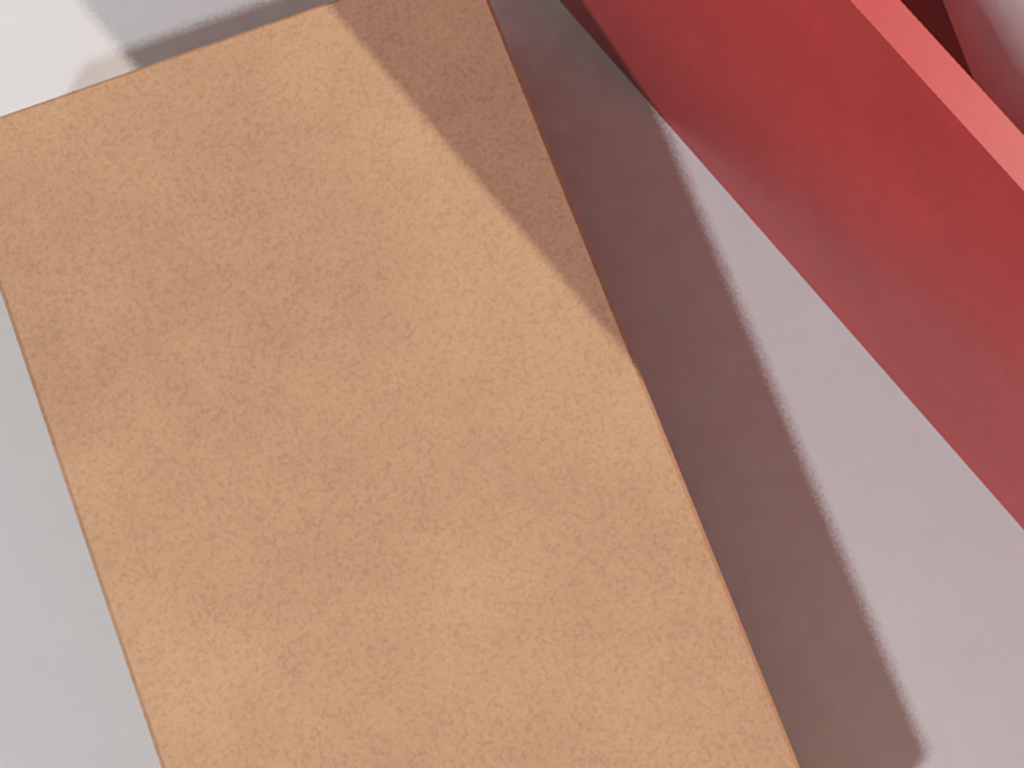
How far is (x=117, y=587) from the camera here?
0.418 metres

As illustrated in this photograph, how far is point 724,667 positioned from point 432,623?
2.06 inches

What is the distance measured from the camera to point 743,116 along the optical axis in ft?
1.464

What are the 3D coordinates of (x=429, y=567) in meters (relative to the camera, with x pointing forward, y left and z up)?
(0.419, 0.015, -0.033)

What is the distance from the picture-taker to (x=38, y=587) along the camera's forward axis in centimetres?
46.5

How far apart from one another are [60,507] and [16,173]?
7.1 cm

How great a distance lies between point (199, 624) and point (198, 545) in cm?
1.4

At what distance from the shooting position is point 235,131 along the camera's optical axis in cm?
43.9

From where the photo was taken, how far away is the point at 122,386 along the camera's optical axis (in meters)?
0.427

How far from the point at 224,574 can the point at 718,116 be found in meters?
0.132

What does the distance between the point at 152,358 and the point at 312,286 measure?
0.032 m

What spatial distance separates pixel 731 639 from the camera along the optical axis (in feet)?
1.366

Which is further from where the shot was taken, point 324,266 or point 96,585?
point 96,585

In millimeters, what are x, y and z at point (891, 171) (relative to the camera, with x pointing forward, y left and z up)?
(401, -65, 36)

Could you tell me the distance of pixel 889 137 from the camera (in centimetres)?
39.1

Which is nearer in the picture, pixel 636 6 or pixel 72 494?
pixel 72 494

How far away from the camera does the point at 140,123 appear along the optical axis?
0.440 metres

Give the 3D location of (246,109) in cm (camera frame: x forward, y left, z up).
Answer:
(44.1, 5.0, 5.2)

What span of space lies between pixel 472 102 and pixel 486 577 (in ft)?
0.297

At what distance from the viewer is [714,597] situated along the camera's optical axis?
418mm
